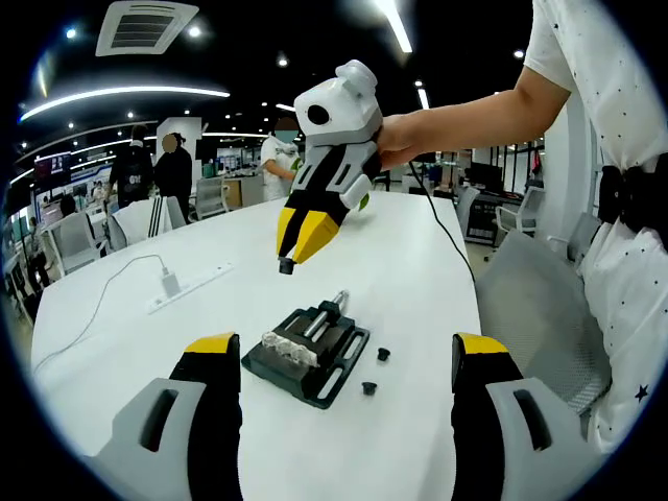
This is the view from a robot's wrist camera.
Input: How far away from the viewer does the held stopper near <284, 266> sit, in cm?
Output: 19cm
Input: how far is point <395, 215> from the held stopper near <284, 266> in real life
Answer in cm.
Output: 98cm
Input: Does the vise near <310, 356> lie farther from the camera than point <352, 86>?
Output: Yes
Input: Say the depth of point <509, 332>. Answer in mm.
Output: 262mm
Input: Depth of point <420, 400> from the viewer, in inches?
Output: 8in
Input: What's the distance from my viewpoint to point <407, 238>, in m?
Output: 0.76m
